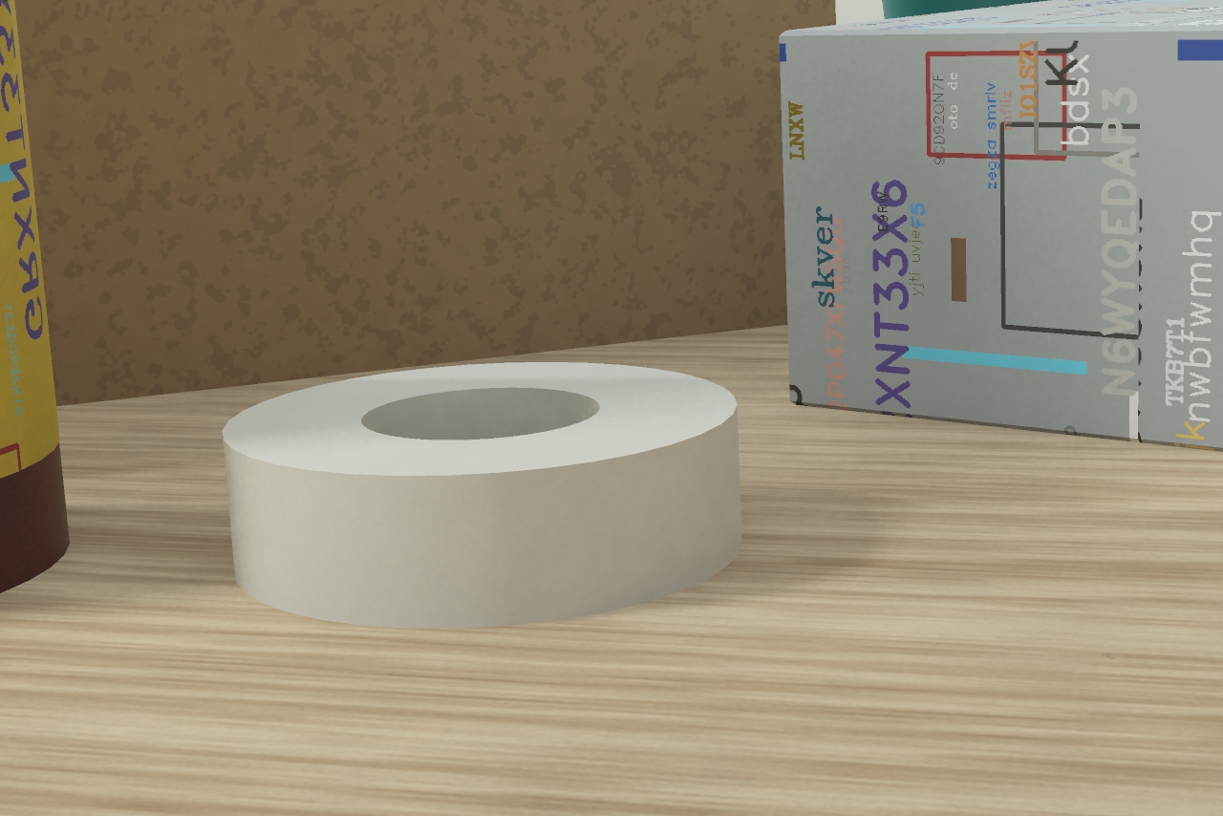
Calculate the distance from point (339, 31) to point (399, 317).
Options: 3.6 centimetres | 5.6 centimetres
5.6 centimetres
What is the distance between the camera and point (271, 288)?
Options: 41.2 centimetres | 81.8 centimetres
41.2 centimetres
Give me the range from the camera to point (396, 364).
Options: 13.0 centimetres | 42.3 centimetres | 19.3 centimetres | 28.5 centimetres
42.3 centimetres
